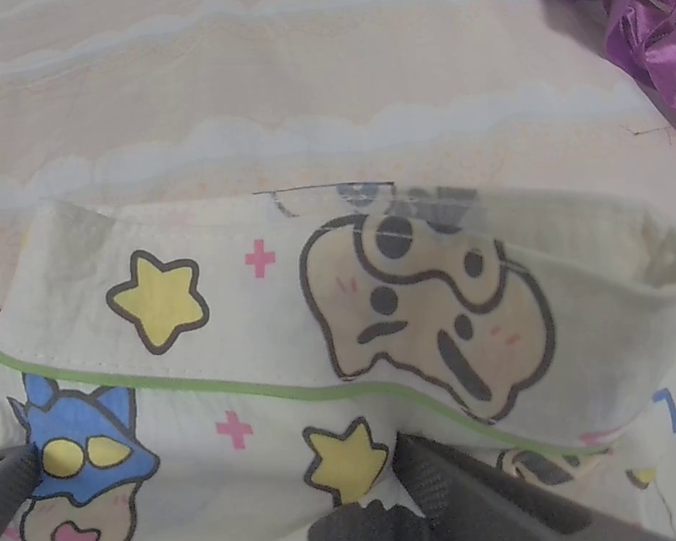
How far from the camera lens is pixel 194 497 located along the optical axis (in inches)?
2.65

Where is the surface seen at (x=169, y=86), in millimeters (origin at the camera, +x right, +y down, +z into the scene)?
(-53, -64, 110)

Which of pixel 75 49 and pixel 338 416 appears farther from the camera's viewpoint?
pixel 75 49

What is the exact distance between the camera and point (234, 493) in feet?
0.230

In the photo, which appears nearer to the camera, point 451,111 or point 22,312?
point 22,312

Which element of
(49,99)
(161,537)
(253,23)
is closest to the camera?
(161,537)

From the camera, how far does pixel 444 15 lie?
149mm

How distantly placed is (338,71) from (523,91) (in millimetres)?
69

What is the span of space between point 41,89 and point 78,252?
9.8 centimetres

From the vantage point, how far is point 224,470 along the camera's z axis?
7.1cm

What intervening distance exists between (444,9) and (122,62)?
5.52 inches

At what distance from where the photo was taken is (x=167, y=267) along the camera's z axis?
77 mm

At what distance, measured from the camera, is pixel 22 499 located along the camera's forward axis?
56mm

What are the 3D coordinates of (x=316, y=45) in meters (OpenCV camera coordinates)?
(-0.003, -0.083, 0.129)

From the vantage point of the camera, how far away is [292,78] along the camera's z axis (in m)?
0.119

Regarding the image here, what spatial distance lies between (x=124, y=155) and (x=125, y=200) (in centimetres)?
1.7

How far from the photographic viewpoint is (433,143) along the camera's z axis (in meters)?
0.115

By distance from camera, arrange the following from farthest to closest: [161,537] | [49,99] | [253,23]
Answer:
[253,23] → [49,99] → [161,537]

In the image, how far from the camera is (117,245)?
0.250 ft

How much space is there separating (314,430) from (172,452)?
0.030 meters

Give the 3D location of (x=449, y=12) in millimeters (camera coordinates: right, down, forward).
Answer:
(56, -110, 151)

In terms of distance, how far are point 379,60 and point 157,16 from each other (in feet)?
0.322
